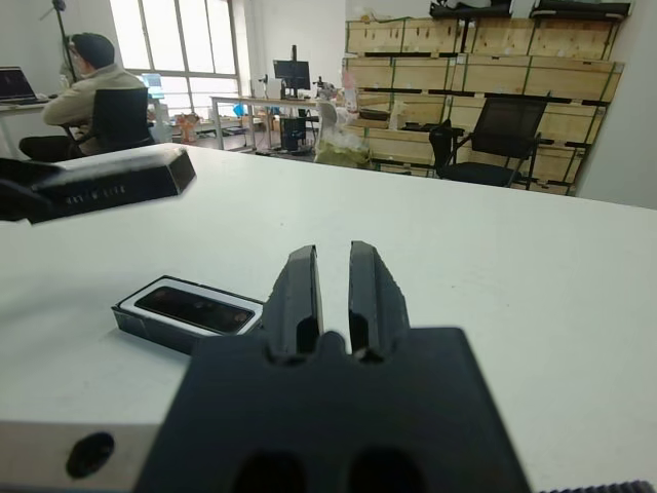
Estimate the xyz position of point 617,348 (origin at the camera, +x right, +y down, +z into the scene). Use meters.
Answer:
(0.206, 0.063, 0.222)

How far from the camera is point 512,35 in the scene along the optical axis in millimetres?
2258

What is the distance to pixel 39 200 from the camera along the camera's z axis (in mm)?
216

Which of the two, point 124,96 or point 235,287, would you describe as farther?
point 124,96

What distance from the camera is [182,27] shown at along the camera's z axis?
148.66 inches

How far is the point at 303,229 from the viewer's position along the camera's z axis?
0.40m

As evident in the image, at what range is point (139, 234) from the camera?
0.37m

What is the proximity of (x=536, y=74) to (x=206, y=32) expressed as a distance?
4151 millimetres

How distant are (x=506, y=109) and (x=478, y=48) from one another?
0.68 metres

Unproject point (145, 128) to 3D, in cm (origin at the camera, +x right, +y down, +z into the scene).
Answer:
(-124.2, -86.3, 194.1)

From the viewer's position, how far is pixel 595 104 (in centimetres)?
202.0

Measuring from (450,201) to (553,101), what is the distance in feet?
7.62

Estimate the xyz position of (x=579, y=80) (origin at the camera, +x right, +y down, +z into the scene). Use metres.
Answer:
(1.626, -1.238, 2.016)

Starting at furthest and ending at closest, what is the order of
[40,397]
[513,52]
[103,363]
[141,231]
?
[513,52] > [141,231] > [103,363] > [40,397]

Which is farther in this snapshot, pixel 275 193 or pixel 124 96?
pixel 124 96

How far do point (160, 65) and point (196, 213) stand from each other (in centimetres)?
444.7

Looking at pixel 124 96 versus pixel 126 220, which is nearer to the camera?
pixel 126 220

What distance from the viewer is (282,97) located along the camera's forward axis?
361.5cm

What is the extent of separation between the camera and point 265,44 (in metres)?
4.10

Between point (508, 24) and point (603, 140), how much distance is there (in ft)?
3.65

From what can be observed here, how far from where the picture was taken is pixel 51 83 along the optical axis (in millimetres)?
2689

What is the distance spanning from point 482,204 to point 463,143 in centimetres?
201.6

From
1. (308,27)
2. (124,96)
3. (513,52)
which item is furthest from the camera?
(308,27)
